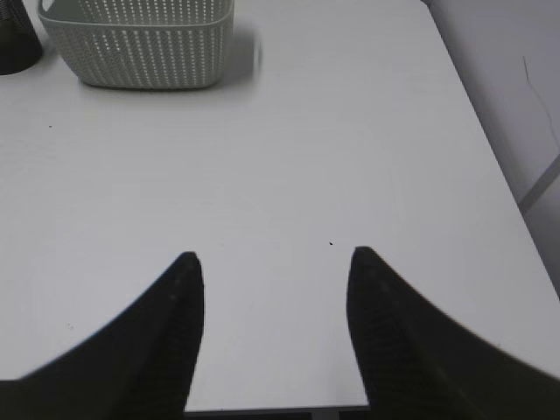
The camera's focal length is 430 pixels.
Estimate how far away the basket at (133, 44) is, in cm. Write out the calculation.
Physical span ≈ 18.4 cm
Edge pixels: (55, 44), (230, 44)
Span in pixels = 230 − 55 = 175 px
Depth = focal length × physical span / span in pixels = 430 × 18.4 / 175 = 45.2 cm
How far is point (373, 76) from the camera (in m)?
0.53
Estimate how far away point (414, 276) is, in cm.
36.5
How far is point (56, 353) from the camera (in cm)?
32.1
